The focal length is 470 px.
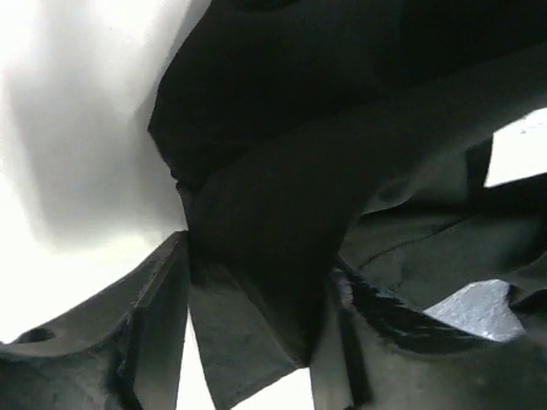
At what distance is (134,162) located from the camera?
0.131 meters

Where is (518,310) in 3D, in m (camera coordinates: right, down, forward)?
(0.138, 0.059, 0.274)

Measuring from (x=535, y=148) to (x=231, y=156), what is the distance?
5.15 inches

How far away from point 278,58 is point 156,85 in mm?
36

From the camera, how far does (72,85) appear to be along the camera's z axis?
11.5 cm

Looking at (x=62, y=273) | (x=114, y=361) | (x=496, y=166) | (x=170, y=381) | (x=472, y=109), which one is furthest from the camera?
(x=496, y=166)

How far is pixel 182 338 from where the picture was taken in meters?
0.126

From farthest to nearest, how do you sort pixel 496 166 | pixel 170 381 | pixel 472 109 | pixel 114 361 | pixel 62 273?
pixel 496 166 → pixel 472 109 → pixel 62 273 → pixel 170 381 → pixel 114 361

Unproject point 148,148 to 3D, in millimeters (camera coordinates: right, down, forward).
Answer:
(-35, -16, 131)

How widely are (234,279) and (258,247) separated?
1.2 centimetres

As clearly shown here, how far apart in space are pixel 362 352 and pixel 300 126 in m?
0.087

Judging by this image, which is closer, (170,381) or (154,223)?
(170,381)

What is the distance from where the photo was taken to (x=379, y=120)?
0.489ft

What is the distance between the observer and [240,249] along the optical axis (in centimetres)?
13.3

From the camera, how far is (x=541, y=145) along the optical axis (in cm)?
19.5

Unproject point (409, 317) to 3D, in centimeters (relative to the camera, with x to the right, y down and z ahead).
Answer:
(2.4, 2.0, 8.5)

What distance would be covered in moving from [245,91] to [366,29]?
1.66 inches

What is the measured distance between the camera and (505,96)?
164mm

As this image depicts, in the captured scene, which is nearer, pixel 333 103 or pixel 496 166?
pixel 333 103

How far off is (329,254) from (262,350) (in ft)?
0.182

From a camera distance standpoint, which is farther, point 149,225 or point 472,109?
point 472,109

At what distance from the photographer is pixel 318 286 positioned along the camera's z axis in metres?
0.112

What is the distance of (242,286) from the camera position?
13.3 centimetres
